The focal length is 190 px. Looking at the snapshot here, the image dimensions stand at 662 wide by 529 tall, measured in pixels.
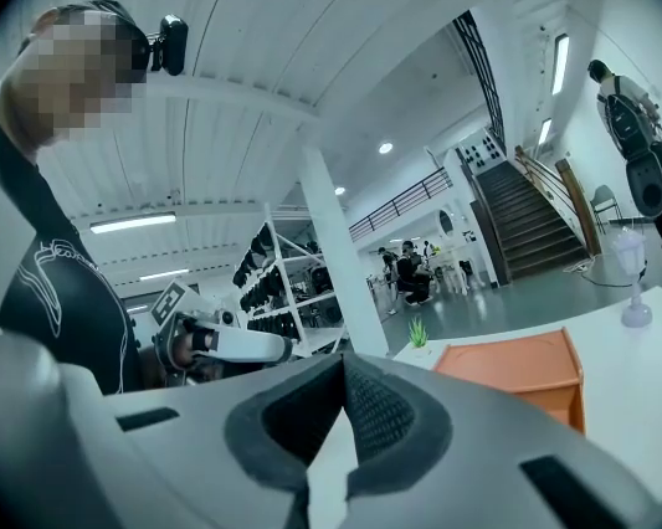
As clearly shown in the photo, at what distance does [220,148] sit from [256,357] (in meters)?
2.38

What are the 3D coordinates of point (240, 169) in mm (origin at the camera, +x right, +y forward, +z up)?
(-1178, 2158, 1215)

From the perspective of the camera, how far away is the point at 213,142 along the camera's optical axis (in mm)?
1612

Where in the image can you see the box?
[512,364]

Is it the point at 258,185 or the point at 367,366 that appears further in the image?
the point at 258,185

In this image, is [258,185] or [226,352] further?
[258,185]

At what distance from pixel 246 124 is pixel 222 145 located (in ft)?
1.22

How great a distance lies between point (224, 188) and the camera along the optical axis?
2373mm

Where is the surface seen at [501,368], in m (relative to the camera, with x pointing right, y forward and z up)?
(0.263, 0.205, -0.164)

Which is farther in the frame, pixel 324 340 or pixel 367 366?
pixel 324 340

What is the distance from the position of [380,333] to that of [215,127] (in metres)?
2.62

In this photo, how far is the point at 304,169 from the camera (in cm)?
188.7

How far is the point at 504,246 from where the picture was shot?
7.693 feet

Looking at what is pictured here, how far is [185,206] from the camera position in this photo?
91.56 inches

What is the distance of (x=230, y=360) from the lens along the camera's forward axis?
16.1 centimetres

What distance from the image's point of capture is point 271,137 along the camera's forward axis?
1.85 m

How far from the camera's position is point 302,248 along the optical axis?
1.83 meters

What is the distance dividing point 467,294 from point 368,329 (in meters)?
1.86
